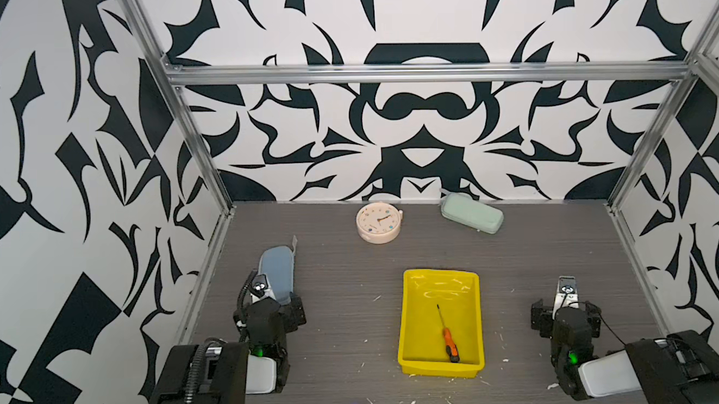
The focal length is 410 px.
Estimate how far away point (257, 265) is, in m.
1.071
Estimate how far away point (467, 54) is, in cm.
94.2
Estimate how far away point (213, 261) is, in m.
1.154
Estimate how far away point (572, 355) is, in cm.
74.8
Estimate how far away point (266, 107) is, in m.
1.042
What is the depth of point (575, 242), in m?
1.193
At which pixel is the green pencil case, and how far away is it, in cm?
(486, 218), 116.7 cm
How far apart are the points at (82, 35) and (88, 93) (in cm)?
9.8
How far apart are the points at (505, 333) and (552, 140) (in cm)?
54.5
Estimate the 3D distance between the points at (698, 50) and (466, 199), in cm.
63.6
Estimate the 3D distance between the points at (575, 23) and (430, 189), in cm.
55.6
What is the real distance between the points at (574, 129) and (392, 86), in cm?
49.9
